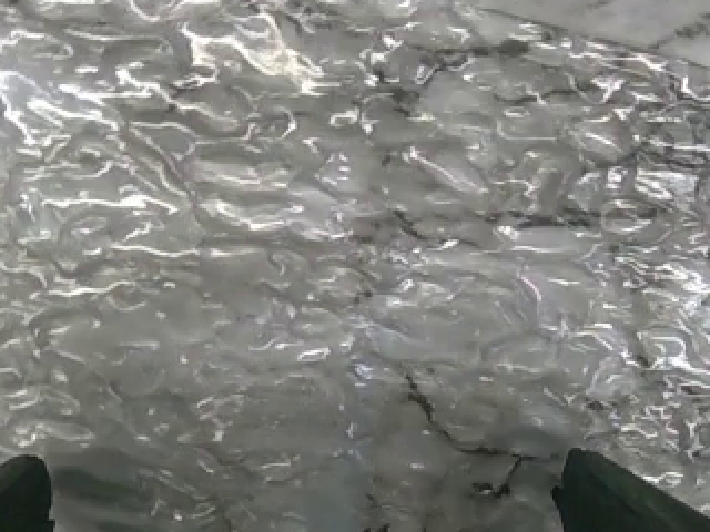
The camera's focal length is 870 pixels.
Question: Compute the depth of the point at (298, 280) in camera coordinates. Give it in inches.
Answer: 5.8 inches.

Question: Quick one: depth of the point at (298, 502) (inches)?
Answer: 6.0 inches.

Question: Give me the depth of the point at (254, 49). Give it in inches.
Answer: 5.6 inches.

Question: How far is the point at (398, 462) from where the picture was taken (inches)?
Answer: 6.0 inches.

Question: How far is the point at (191, 207) from the point at (398, 462) (inches)?
Answer: 2.2 inches.

Question: Please tell me the depth of the point at (642, 300) as seen from the camera. Give it in inches.
Answer: 5.8 inches.

Question: The point at (298, 280) to the point at (158, 400), how far (inches)?
Answer: 1.3 inches.

